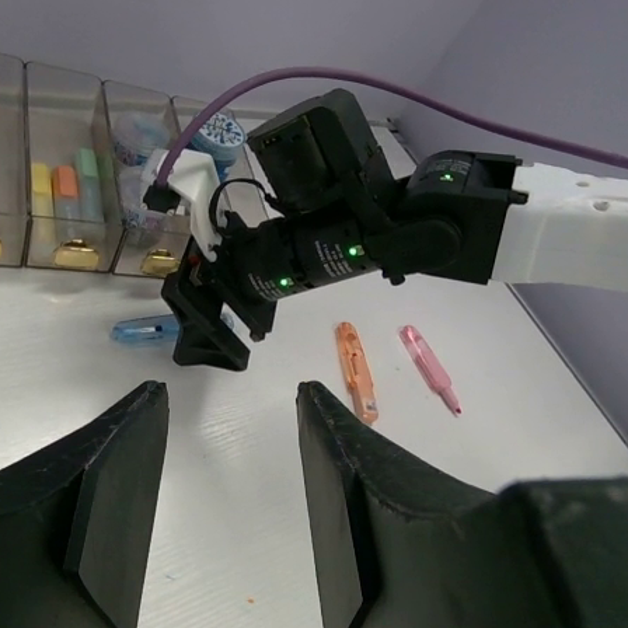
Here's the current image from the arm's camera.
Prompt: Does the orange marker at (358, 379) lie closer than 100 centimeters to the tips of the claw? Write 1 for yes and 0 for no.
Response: 1

